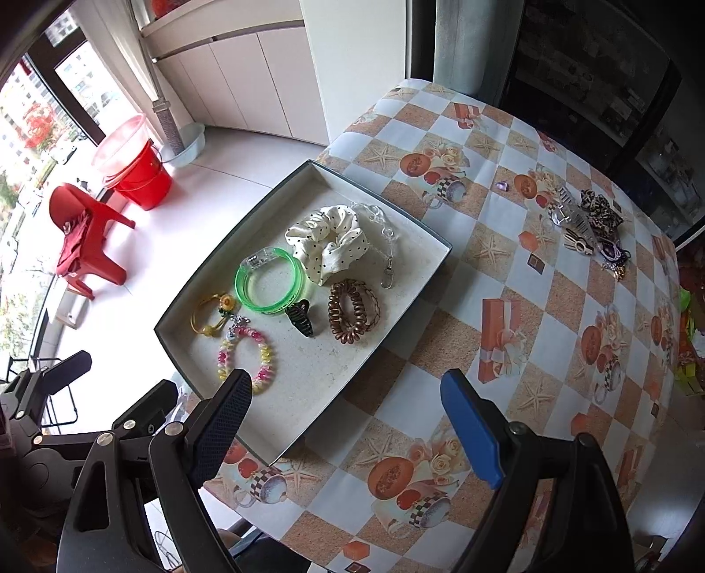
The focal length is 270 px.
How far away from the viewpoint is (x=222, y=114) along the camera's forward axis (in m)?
1.065

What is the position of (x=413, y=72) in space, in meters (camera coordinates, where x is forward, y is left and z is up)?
(0.433, -0.151, 0.509)

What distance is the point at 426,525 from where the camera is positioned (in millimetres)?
210

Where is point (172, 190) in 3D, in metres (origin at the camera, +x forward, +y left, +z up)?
(1.176, 0.942, 0.604)

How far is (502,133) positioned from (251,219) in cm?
44.9

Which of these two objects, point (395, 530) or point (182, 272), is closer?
point (395, 530)

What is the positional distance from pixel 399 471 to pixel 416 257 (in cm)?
23.4

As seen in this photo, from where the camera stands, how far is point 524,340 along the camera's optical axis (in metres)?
0.259

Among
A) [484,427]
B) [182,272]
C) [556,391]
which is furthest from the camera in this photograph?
[182,272]

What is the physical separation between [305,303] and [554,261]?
0.325 metres

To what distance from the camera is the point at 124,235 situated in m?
1.135

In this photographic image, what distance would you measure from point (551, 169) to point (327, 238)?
41.5 centimetres

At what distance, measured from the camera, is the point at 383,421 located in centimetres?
25.4

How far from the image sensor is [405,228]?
11.90 inches

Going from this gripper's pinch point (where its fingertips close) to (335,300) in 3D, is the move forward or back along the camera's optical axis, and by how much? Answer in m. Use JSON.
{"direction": "forward", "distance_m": 0.146}

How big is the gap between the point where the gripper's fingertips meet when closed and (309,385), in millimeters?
154

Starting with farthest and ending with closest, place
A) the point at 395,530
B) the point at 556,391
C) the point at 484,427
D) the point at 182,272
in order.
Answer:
1. the point at 182,272
2. the point at 556,391
3. the point at 395,530
4. the point at 484,427

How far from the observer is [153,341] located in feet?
3.050

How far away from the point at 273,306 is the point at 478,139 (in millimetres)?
413

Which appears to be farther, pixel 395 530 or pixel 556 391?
pixel 556 391

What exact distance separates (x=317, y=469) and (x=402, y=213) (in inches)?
11.41

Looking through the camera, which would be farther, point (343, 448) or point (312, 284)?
point (312, 284)

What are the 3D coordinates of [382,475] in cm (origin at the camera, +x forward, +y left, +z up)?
(23.6, -3.8, -18.0)

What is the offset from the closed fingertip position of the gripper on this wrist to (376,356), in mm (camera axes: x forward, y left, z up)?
(145, -31, -21)

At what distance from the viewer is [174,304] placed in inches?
10.93

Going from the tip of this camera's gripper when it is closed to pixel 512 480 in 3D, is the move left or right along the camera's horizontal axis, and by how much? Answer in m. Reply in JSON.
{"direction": "right", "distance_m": 0.045}

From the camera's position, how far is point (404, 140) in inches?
14.25
